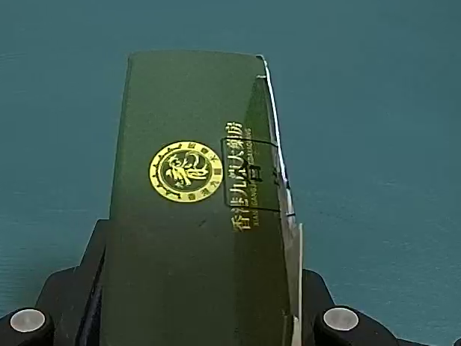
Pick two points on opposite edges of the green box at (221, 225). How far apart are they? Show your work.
True span ≈ 3.7 cm
Endpoints: (110, 224), (300, 226)
Apparent span = √((300 - 110)² + (226 - 224)²) = 190 px
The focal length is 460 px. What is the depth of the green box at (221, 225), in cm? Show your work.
Depth = focal length · true span / apparent span = 460 · 3.7 / 190 = 9.0 cm
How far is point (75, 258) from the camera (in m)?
0.20
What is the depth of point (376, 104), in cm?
26.9
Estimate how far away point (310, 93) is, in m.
0.27
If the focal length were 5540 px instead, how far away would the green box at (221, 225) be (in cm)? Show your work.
Depth = focal length · true span / apparent span = 5540 · 3.7 / 190 = 107.9 cm
